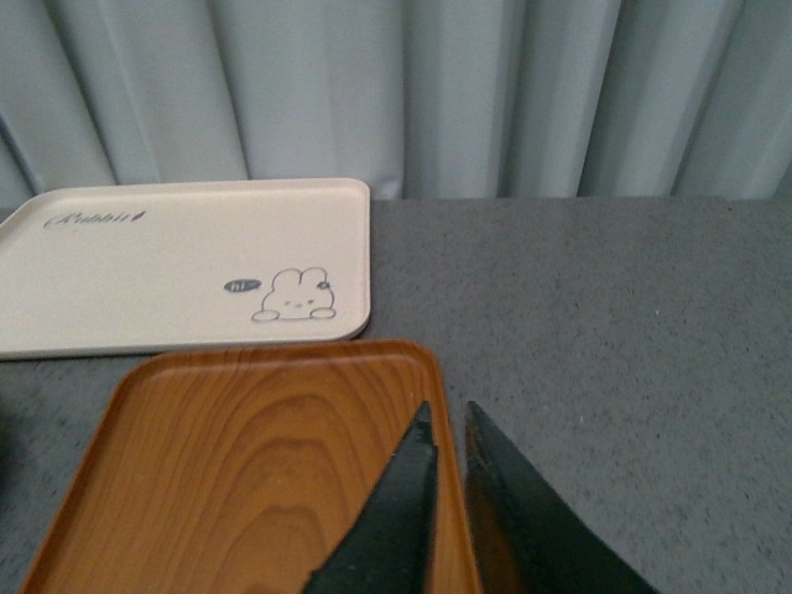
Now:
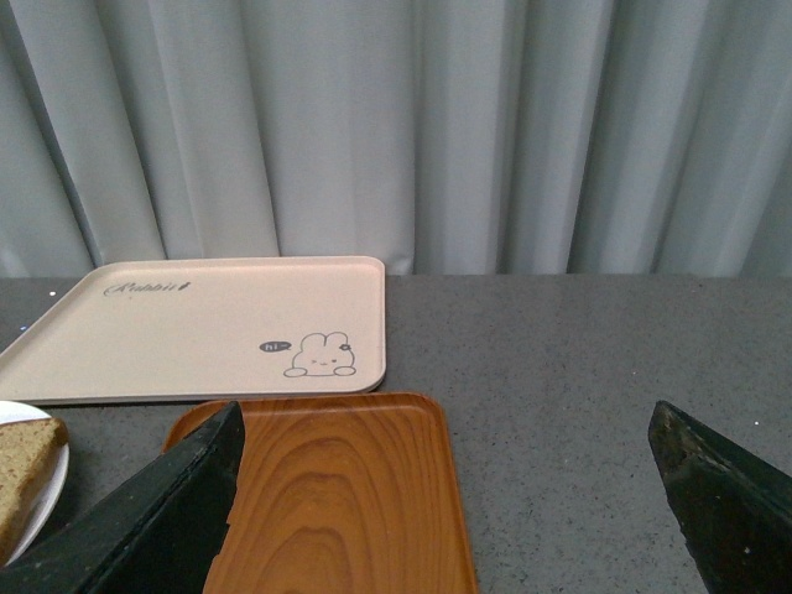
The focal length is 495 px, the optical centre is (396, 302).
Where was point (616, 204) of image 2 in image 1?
[639, 114]
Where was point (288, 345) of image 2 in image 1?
[258, 284]
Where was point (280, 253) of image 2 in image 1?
[248, 175]
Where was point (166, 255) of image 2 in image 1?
[116, 179]
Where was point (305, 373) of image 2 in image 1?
[276, 316]
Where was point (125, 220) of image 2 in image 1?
[61, 138]
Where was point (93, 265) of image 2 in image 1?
[31, 192]
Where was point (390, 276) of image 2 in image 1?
[376, 201]
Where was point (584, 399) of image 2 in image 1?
[601, 343]
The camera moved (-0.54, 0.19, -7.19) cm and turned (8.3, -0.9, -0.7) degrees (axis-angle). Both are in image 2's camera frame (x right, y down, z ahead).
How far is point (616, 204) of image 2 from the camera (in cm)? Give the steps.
In image 1: (639, 114)
Lens distortion: small
With the camera's turn undone = (639, 114) rotated by (-8.3, 0.9, 0.7) degrees = (640, 194)
Disparity in x = 640 - 616 = 24 px
Pixels from centre = 640 - 396 = 244 px
Depth = (focal length × move right - pixels from centre × move ahead) / disparity = (495 × (-0.54) - 244 × (-7.19)) / 24 = (-267.3 - (-1754.36)) / 24 = 1487.06 / 24 = 62.0 cm
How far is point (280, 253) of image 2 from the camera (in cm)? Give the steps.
In image 1: (248, 175)
Lens distortion: small
With the camera's turn undone = (248, 175) rotated by (-8.3, 0.9, 0.7) degrees = (261, 248)
Disparity in x = 261 - 280 = -19 px
Pixels from centre = 261 - 396 = -135 px
Depth = (focal length × move right - pixels from centre × move ahead) / disparity = (495 × (-0.54) - (-135) × (-7.19)) / (-19) = (-267.3 - 970.65) / (-19) = -1237.95 / (-19) = 65.2 cm
